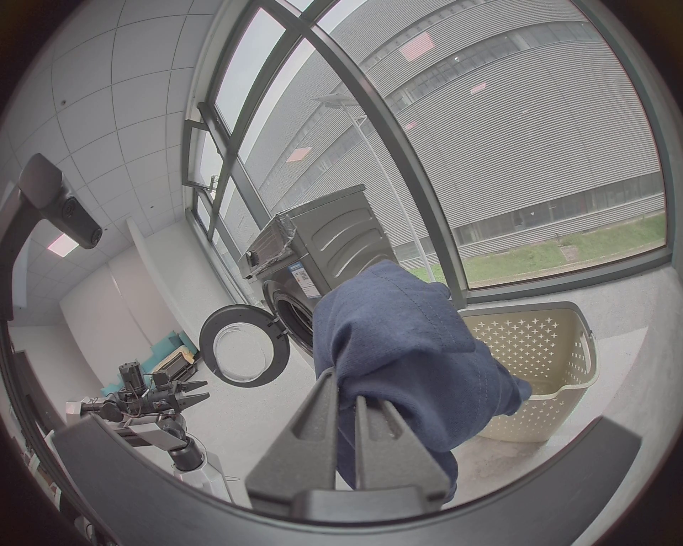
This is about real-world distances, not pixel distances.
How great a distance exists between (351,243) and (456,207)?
0.640 metres

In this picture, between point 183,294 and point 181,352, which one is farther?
point 183,294

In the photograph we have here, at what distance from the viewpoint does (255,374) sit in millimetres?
790

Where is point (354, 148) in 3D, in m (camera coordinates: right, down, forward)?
(0.071, -0.717, 0.938)

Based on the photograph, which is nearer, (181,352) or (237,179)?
(237,179)

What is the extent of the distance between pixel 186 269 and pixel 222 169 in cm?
265.8

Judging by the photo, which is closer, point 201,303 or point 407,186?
point 407,186

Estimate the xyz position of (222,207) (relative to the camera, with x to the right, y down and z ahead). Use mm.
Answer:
(-1889, -1035, 2506)

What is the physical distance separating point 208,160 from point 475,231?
127.18 inches

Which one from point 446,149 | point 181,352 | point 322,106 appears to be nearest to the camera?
point 446,149

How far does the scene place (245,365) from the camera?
790 millimetres

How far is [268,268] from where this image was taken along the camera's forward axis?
0.595 meters

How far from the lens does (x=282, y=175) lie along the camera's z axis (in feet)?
4.648

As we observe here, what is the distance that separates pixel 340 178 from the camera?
1.109m

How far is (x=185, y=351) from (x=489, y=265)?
3.970 meters

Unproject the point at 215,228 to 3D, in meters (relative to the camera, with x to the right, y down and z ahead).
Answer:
(-2.355, -0.820, 2.987)

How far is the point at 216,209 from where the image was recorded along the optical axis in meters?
2.590

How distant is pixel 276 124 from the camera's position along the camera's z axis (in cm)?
116.8

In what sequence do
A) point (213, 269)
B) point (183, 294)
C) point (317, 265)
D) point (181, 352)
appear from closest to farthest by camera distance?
point (317, 265), point (181, 352), point (183, 294), point (213, 269)

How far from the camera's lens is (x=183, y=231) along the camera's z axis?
11.046ft

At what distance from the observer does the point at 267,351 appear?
0.821 m

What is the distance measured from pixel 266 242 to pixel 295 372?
3.594 ft

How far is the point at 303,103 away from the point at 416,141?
0.824 metres
